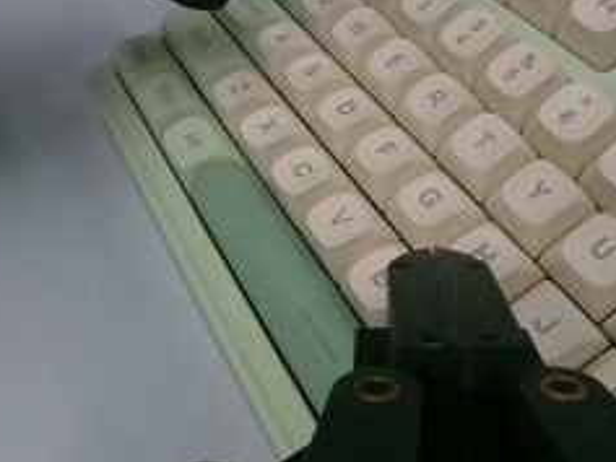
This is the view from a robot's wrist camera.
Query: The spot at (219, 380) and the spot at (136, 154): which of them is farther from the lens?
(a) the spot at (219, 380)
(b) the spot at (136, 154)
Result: b
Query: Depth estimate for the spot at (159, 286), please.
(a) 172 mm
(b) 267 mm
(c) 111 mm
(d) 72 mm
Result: a
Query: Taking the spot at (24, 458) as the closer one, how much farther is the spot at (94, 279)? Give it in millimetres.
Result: 27 mm.
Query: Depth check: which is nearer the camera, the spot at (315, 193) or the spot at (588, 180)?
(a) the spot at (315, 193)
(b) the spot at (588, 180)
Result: b
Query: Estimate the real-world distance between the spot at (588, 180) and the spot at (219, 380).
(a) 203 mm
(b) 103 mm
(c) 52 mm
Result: b
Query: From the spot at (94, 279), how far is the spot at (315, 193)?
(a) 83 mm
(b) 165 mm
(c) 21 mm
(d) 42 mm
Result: a
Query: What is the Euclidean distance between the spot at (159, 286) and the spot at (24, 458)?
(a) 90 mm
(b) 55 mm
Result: b
